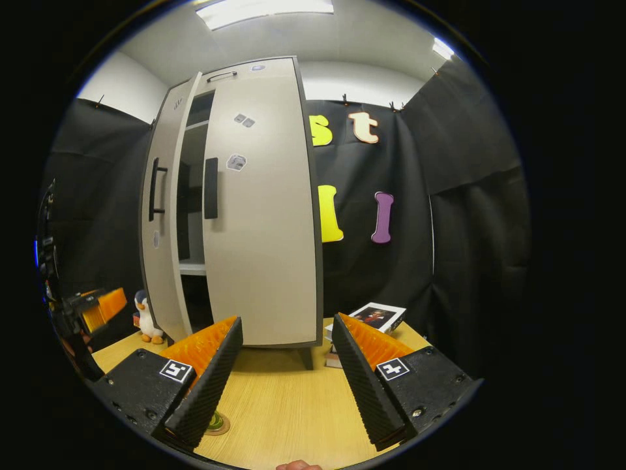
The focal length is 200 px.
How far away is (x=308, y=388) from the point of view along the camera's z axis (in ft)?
1.01

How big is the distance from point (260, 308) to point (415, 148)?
1.18 m

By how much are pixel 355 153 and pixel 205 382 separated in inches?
40.34

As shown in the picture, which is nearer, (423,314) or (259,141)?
(259,141)

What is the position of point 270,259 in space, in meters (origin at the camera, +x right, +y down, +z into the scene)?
(-0.080, 0.053, 0.370)

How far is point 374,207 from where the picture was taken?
0.91 metres

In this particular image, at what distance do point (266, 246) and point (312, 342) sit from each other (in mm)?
258

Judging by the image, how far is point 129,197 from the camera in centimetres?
62.3

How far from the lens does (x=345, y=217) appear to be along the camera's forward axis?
35.06 inches

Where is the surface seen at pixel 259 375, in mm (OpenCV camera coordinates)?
(-117, 397, 354)

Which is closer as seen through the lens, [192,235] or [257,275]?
[257,275]

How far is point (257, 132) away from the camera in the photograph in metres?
0.37

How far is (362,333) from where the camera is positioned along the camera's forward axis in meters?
0.12

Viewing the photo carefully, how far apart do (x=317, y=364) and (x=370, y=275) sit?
0.59m

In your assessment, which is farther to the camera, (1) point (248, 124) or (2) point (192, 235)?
(2) point (192, 235)

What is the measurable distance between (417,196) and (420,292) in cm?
58.9

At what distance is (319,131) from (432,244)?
2.918 ft

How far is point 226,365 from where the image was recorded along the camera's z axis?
0.09 m

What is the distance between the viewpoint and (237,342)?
11.6 centimetres

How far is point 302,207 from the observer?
1.249 feet

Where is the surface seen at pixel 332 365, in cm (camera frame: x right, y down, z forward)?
(6.9, 37.6, 40.1)
